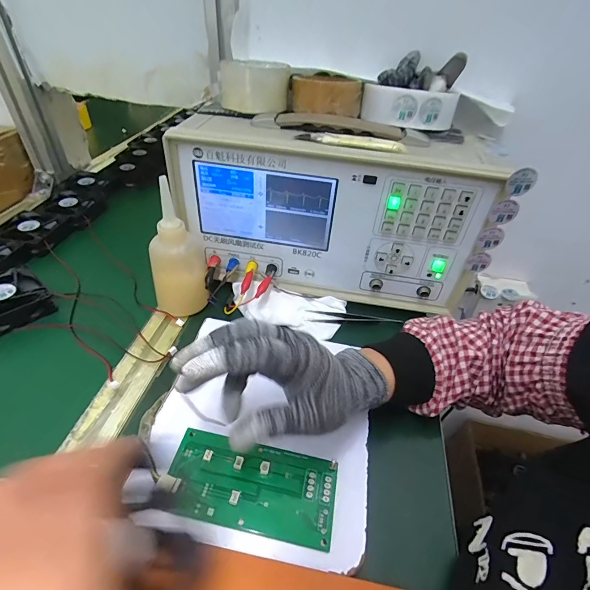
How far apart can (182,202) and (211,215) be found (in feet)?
0.119

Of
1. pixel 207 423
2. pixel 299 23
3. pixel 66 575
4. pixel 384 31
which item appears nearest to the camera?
pixel 66 575

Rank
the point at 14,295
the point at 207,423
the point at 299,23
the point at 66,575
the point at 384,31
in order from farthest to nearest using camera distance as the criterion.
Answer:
the point at 299,23
the point at 384,31
the point at 14,295
the point at 207,423
the point at 66,575

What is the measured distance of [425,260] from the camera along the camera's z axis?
1.345 ft

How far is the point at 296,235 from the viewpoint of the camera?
0.419 meters

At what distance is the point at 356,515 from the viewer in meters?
0.275

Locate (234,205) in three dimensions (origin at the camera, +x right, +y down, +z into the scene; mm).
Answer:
(-70, -103, 408)

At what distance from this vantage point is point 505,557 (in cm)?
21.8

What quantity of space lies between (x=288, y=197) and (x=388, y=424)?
0.269 meters

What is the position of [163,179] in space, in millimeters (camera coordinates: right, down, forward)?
(-131, -115, 350)

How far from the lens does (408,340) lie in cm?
36.5

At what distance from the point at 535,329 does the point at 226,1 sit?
19.67 inches

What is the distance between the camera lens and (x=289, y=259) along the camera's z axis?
1.448 feet

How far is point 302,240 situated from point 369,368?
0.598 feet

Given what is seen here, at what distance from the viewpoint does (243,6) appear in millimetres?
433

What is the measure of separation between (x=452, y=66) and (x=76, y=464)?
1.710ft

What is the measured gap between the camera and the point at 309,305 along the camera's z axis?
44.8 centimetres

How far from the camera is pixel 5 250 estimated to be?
19.19 inches

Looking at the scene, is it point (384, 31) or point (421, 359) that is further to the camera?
point (384, 31)

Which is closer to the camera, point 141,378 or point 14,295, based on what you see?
point 141,378

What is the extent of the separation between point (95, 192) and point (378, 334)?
21.39 inches

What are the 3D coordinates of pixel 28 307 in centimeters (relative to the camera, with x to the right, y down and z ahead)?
(-30.8, 1.4, 40.8)
